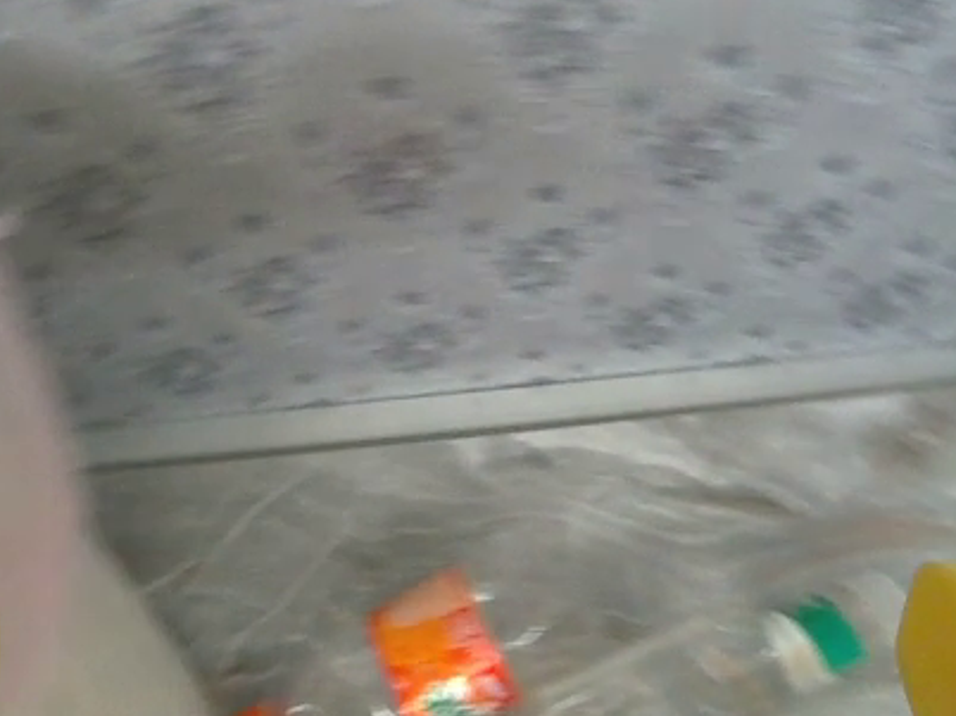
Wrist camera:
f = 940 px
If the hand sits mid-frame, which side of it, left or right, has more room to spare because of the green cap at (819,638)?
left

From the camera's view, which side of the orange-labelled bottle at (438,657) should I push, left or right, to slide it toward the green cap at (819,638)?
left

